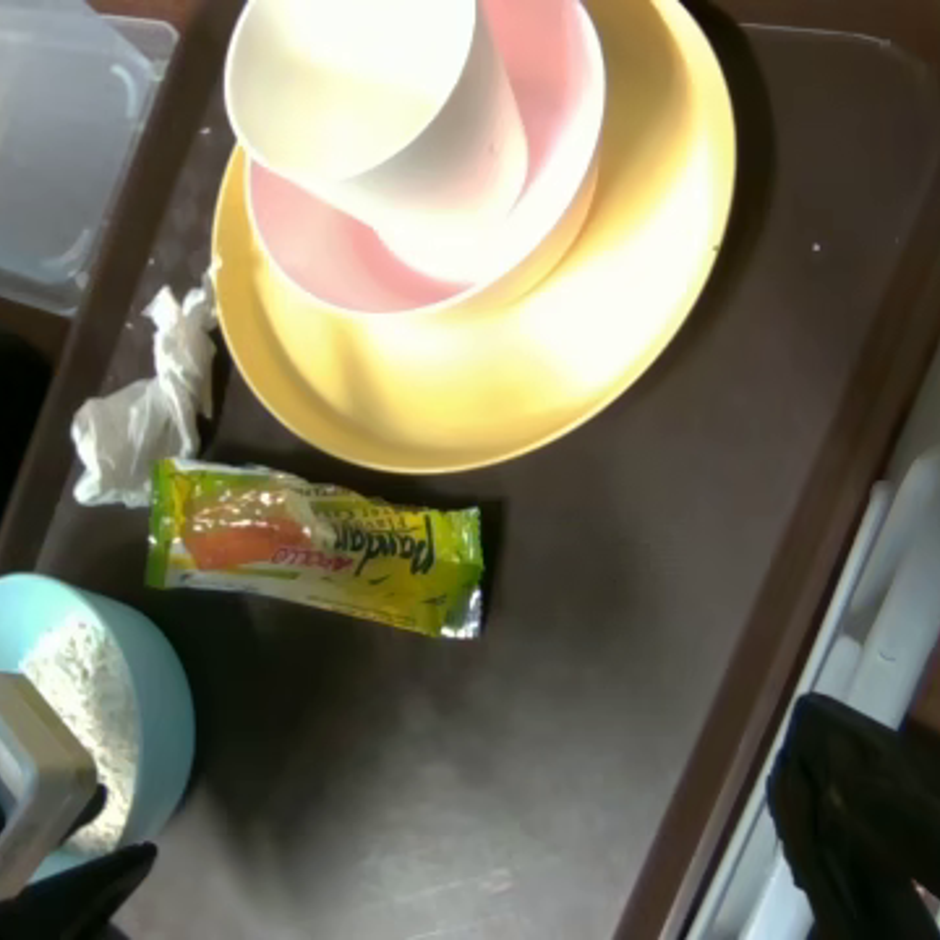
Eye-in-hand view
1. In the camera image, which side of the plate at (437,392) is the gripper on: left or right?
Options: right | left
left
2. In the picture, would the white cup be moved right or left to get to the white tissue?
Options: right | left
left
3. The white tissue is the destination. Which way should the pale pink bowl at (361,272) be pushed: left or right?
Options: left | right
left
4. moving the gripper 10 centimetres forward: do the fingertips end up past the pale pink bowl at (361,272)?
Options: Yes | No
No
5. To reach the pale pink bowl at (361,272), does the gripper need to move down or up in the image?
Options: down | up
up
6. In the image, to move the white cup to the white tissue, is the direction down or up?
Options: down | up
down
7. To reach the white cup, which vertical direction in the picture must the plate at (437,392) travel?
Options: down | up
up
